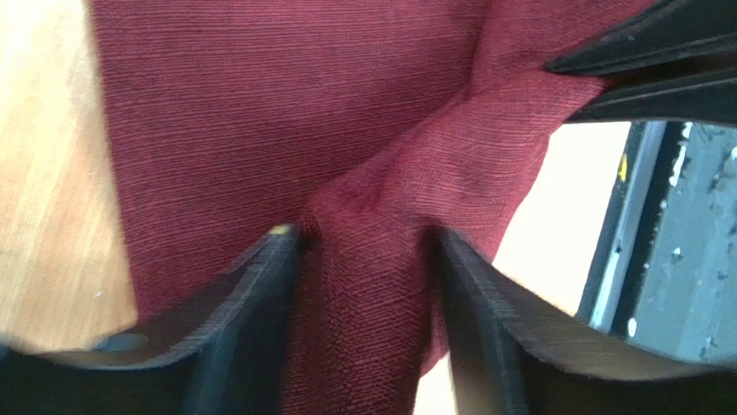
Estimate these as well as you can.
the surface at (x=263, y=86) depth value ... 14.7 centimeters
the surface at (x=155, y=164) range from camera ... 13.6 centimeters
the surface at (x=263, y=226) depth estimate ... 15.4 centimeters
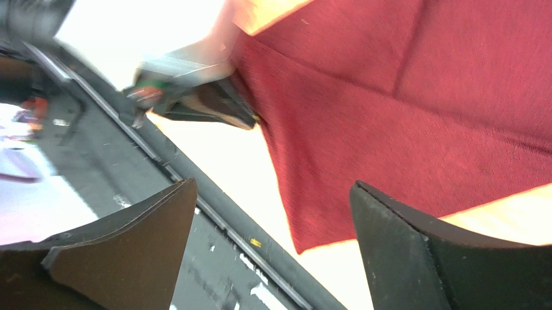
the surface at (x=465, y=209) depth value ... 22.8 centimeters
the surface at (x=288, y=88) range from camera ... 26.6 centimeters
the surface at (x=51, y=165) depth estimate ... 36.2 centimeters
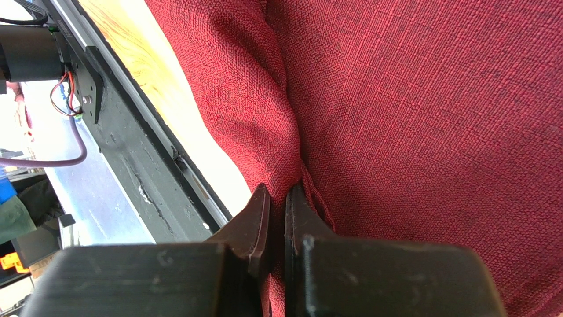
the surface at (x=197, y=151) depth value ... 22.9 centimeters
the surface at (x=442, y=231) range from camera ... 11.7 centimeters
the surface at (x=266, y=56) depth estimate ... 13.5 centimeters
